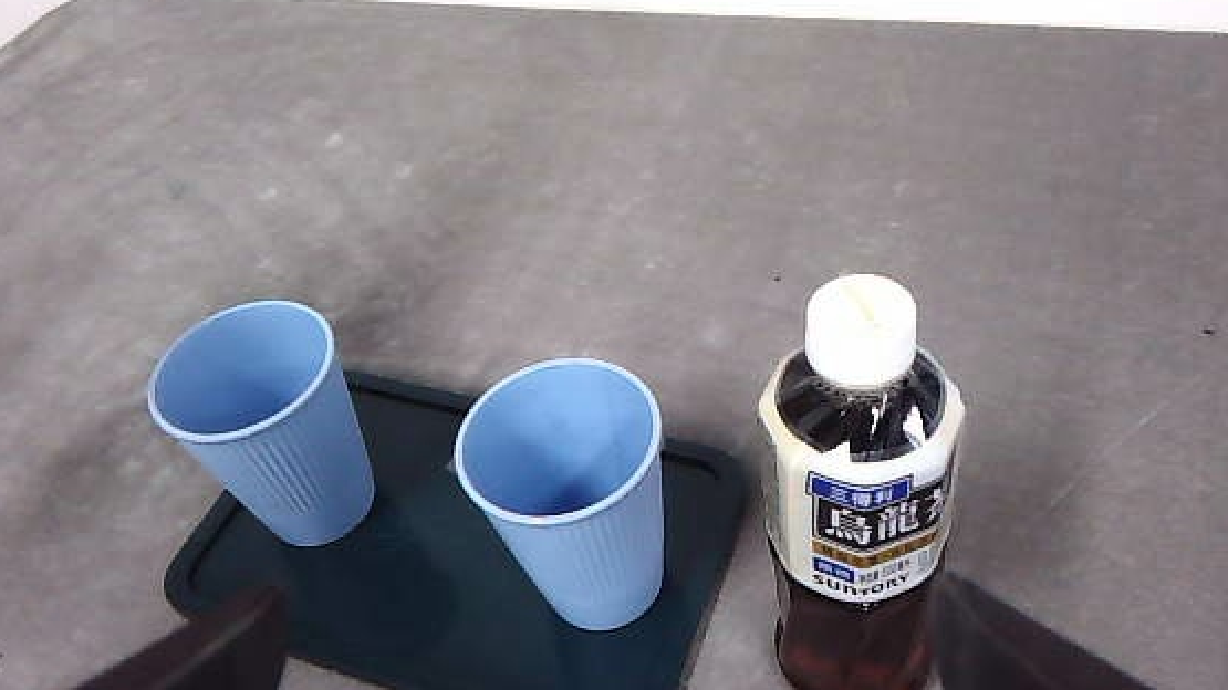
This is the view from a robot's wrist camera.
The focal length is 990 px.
Query: Suppose a gap were cut just big enough for the bottle near column 859, row 408 to drop through. Could the white cap near column 859, row 312 be dropped through it?
Result: yes
Query: Would it be a mistake to say the bottle near column 859, row 408 is smaller than the white cap near column 859, row 312?
Result: yes
Query: If this photo were rotated 90 degrees counterclockwise, would the bottle near column 859, row 408 end up nearer the bottom or top?
Result: top
Query: If someone blew on the bottle near column 859, row 408 from the side facing away from the middle of the photo, which way would it drift in the image, left or right?
Result: left
